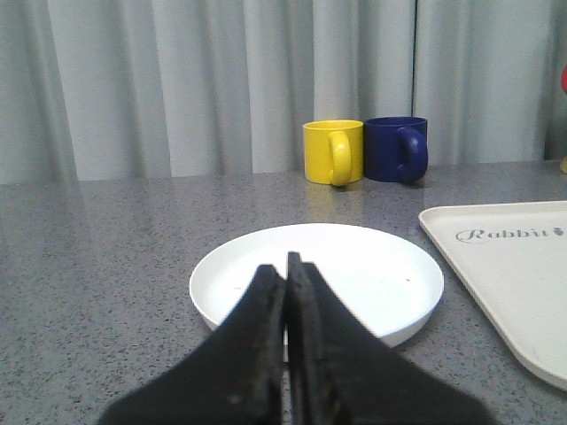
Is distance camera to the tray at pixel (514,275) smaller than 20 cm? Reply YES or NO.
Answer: NO
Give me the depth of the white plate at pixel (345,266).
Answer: The camera is 38 cm from the white plate at pixel (345,266).
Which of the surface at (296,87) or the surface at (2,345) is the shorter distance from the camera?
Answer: The surface at (2,345) is closest.
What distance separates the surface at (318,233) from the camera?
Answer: The depth is 42 cm.
